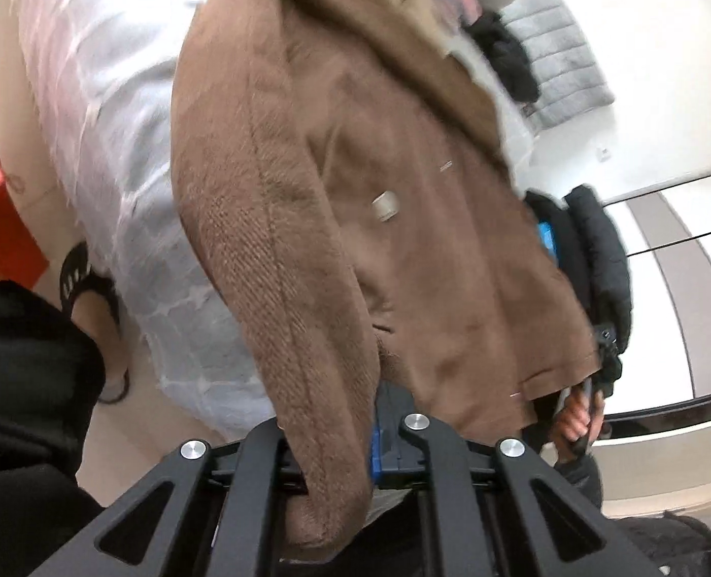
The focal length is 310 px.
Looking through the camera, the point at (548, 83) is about 132.2 centimetres away.
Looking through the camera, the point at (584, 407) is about 31.5 centimetres away.
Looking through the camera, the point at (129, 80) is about 11.8 centimetres away.
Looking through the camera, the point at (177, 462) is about 6.5 centimetres away.
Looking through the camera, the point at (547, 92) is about 135.6 centimetres away.
